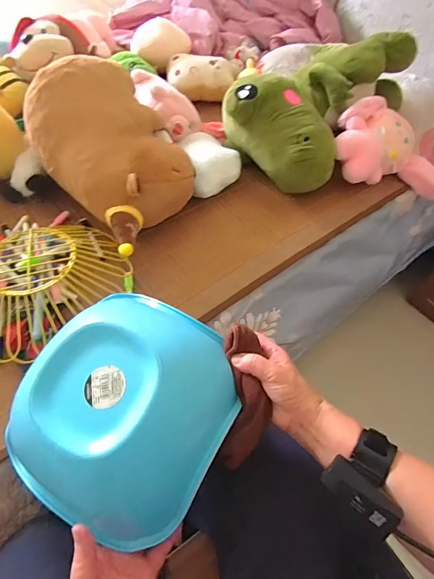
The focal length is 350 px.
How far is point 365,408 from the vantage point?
142.0cm

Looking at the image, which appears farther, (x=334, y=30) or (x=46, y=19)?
(x=334, y=30)

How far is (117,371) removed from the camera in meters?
0.37

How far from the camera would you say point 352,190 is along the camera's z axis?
0.76 m

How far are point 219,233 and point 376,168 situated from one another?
1.270 feet

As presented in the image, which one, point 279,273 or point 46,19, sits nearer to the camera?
point 279,273

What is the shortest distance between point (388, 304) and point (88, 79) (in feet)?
3.83

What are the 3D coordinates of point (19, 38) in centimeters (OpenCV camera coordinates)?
(-46.8, -59.4, 82.9)

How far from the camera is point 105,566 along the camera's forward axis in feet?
1.16

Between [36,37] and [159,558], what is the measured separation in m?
1.02

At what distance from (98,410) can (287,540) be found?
256 mm

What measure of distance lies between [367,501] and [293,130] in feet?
2.07

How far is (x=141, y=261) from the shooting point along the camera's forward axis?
0.65 metres

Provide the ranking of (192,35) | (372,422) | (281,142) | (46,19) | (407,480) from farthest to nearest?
(372,422), (192,35), (46,19), (281,142), (407,480)

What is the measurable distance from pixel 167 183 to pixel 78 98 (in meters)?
0.21

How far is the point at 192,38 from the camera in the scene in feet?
3.35

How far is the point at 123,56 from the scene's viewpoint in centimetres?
93.7

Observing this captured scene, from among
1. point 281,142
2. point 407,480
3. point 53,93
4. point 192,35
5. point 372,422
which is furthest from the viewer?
point 372,422

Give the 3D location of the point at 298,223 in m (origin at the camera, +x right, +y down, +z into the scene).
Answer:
(0.168, -0.136, 0.723)

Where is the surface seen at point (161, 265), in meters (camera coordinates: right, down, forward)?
(-0.104, -0.044, 0.654)

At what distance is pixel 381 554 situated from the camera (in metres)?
0.38

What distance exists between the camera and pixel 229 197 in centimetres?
76.3
